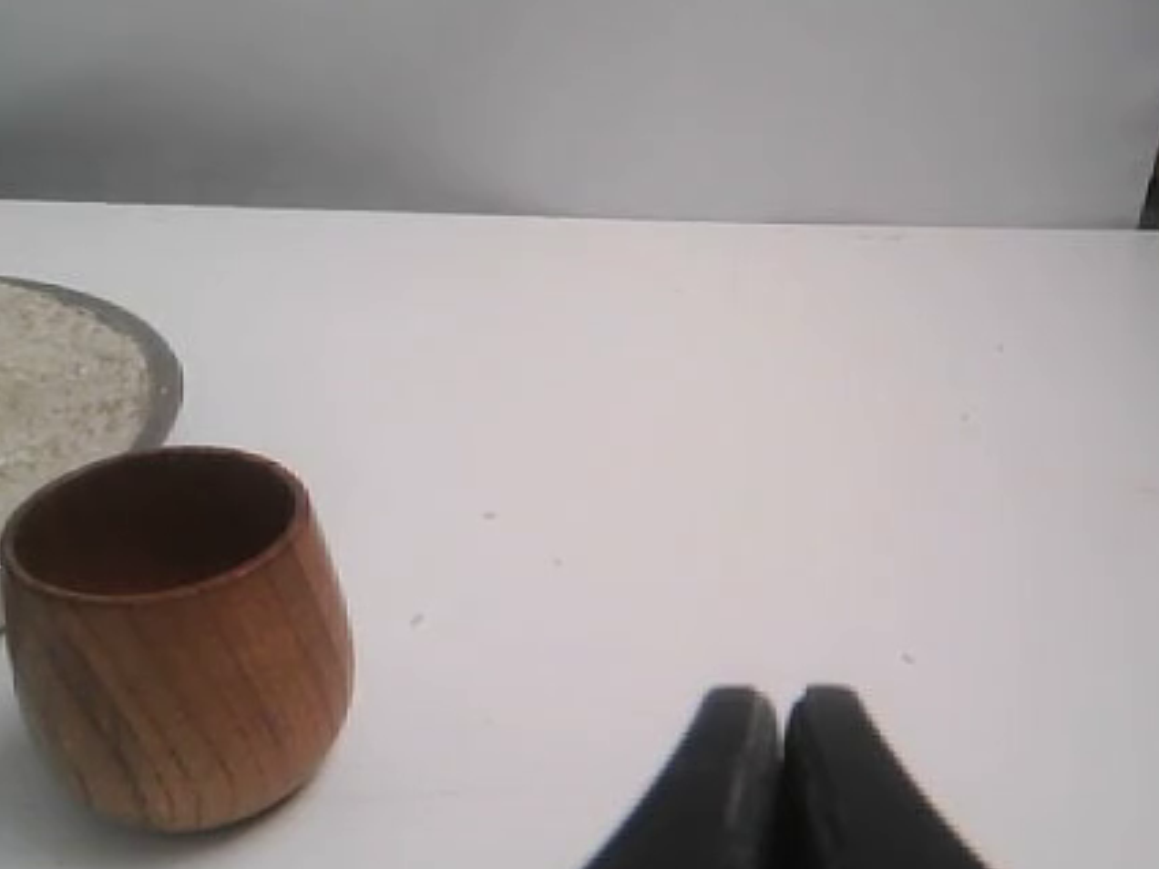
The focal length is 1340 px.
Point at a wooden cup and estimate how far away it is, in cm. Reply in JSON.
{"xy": [176, 621], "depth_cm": 29.6}
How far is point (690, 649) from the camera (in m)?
0.41
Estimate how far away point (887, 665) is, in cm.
41.0
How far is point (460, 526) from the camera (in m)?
0.46
